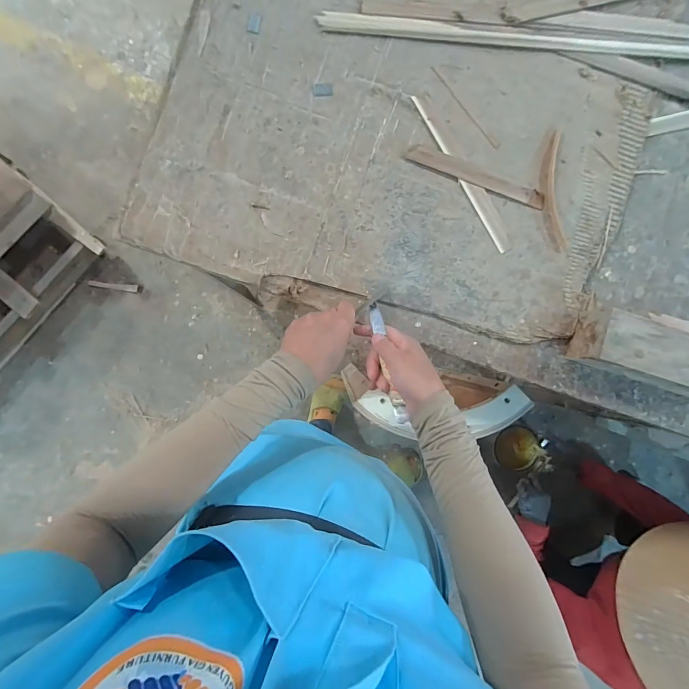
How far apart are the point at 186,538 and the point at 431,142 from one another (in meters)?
0.506

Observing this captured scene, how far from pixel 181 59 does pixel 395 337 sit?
452mm

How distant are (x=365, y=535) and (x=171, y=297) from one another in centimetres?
121.7

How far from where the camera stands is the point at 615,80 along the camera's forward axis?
480mm

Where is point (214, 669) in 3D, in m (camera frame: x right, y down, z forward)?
(-0.055, 0.137, 0.149)

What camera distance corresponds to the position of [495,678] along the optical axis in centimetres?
26.9

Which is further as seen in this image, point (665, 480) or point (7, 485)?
point (665, 480)

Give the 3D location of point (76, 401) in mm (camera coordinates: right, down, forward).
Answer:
(-956, 204, 1257)

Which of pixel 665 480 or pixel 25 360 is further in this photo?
pixel 665 480

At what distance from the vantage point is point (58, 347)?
1.273m

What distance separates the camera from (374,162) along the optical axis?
1.525 feet

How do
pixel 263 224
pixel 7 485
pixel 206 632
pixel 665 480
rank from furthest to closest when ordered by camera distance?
pixel 665 480
pixel 7 485
pixel 263 224
pixel 206 632

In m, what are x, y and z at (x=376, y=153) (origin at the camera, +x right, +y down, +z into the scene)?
(0.042, -0.252, 0.465)

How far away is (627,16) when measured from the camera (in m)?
0.481

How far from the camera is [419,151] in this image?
1.528ft

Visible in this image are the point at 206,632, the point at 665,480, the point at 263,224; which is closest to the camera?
the point at 206,632

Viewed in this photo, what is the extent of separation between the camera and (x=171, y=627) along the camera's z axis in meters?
0.169

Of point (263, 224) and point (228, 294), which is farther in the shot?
point (228, 294)

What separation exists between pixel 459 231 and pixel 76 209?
1479 mm

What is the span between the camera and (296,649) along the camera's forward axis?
0.547 ft

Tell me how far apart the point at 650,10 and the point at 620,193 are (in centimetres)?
26.2

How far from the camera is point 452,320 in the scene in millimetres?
470

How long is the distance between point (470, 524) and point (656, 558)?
28.02 inches
